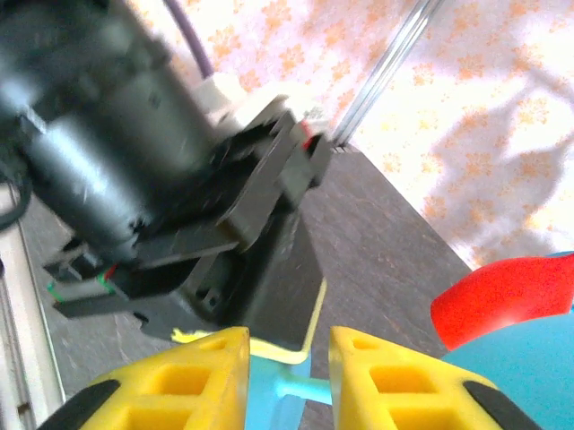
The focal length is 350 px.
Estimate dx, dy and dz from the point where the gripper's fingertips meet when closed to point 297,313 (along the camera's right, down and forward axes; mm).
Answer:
(2, 2, 34)

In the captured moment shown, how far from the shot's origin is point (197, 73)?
552 millimetres

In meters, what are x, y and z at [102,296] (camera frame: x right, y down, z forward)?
(-0.059, 0.027, 0.109)

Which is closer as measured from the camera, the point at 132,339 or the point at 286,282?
the point at 286,282

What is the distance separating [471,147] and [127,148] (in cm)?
73.3

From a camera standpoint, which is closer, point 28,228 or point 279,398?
point 279,398

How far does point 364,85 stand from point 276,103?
0.719 metres

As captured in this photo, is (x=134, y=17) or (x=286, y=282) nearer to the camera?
(x=134, y=17)

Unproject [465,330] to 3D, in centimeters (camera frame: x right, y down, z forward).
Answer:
(14.8, 10.0, 29.5)

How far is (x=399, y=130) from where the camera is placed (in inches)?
31.43

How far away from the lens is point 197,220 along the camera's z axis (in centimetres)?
8.4

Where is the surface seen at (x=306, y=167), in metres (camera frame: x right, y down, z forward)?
(0.005, -0.014, 0.108)

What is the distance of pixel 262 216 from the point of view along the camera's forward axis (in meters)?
0.084

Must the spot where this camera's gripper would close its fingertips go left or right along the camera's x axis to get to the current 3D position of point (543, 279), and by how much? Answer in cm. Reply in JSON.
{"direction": "right", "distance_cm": 19.9}

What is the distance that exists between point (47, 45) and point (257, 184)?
0.187 ft

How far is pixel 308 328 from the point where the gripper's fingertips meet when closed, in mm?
39

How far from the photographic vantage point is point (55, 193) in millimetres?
91

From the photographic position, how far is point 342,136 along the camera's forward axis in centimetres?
88.8

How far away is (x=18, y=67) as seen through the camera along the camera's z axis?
0.077 metres

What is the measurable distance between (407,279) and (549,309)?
1.080 ft

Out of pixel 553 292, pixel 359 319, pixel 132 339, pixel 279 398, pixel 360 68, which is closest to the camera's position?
pixel 279 398

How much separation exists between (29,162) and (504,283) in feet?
1.075

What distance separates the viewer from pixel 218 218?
0.257 ft

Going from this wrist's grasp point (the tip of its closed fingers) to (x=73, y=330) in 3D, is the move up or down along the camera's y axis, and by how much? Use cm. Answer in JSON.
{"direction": "down", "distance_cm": 7.2}

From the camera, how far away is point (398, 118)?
31.37 inches

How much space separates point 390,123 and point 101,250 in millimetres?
798

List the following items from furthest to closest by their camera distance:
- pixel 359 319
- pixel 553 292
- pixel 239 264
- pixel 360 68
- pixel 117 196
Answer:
pixel 360 68, pixel 359 319, pixel 553 292, pixel 239 264, pixel 117 196
